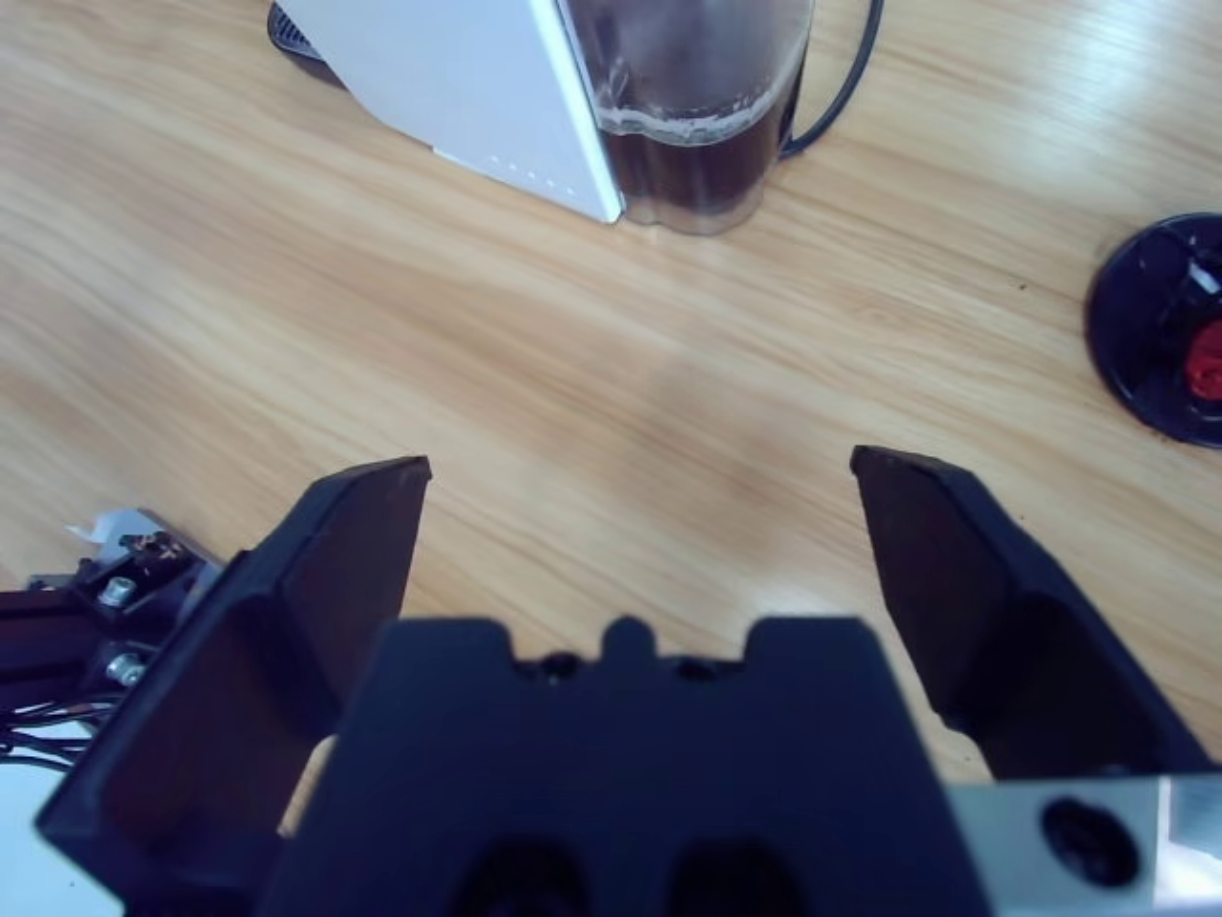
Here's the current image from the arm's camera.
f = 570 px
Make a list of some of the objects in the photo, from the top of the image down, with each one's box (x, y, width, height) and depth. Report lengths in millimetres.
- white coffee machine: [281, 0, 532, 233], 217 mm
- round black plastic object: [1086, 214, 136, 233], 248 mm

